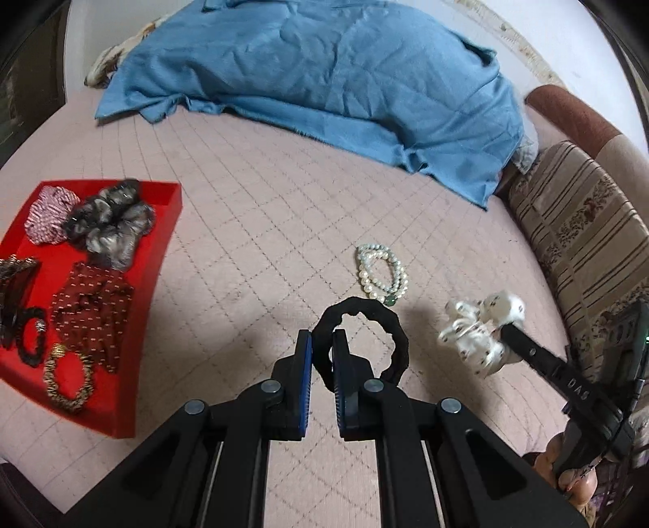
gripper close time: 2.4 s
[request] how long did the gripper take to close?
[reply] 2.4 s
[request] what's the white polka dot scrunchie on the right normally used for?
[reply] It's normally used to tie back hair.
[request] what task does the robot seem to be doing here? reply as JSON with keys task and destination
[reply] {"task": "picking up hair ties and bracelets", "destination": "red tray"}
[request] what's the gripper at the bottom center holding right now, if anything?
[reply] It's holding a black ring-shaped band that looks like a hair tie or bracelet.
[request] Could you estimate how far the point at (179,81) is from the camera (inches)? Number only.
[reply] 12.9
